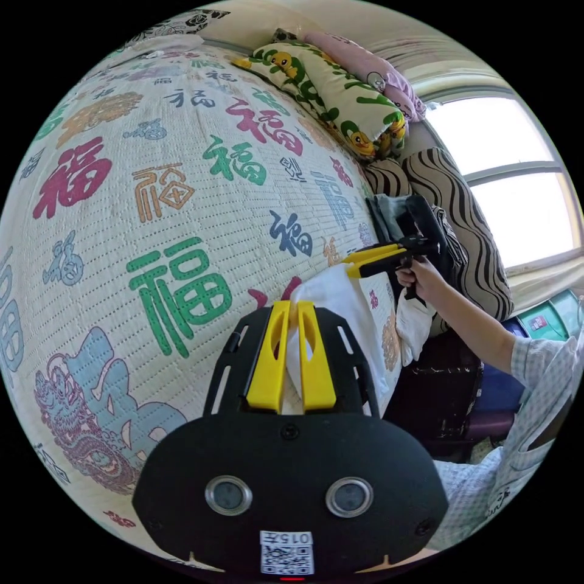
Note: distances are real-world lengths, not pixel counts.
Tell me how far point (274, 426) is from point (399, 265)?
0.828ft

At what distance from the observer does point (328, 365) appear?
0.243ft

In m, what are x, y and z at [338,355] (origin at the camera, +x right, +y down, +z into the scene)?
(0.022, 0.028, 0.079)

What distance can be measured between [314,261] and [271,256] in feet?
0.24

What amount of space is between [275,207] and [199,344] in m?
0.18

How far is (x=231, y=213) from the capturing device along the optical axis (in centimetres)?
16.0

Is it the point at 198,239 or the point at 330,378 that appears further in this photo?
the point at 198,239

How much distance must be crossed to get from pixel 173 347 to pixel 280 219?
0.18 meters

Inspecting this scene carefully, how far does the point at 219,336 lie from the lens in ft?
0.45

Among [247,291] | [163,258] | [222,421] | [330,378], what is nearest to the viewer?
[222,421]

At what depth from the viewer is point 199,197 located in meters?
0.14

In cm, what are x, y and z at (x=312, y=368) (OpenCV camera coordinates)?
(0.9, 3.2, 7.3)

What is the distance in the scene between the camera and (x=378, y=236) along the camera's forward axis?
484 mm

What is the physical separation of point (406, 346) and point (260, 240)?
52.7 centimetres

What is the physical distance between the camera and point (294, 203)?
9.03 inches

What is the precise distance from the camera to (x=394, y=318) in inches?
17.35

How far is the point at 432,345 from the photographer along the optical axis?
24.71 inches

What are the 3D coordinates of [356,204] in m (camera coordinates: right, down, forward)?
(0.173, -0.260, 0.413)

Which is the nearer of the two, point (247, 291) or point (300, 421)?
point (300, 421)

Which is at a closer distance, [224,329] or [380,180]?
[224,329]

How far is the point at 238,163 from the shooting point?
172 mm

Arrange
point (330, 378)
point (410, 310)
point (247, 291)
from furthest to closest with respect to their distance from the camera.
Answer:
point (410, 310), point (247, 291), point (330, 378)

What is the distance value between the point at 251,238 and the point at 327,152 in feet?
1.45
